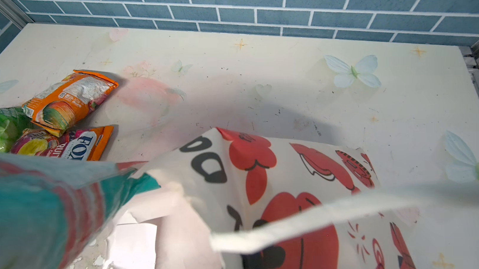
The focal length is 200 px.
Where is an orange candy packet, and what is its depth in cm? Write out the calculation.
Location: (62, 105)
Edges: (59, 82), (85, 116)
Size in the image = √((85 - 59)² + (116 - 82)²) = 43 px
True size ≈ 8.5 cm
Depth = focal length · true size / size in the image = 200 · 8.5 / 43 = 39.5 cm
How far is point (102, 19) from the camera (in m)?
0.549
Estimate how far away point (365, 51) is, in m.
0.427
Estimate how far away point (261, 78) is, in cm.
41.7
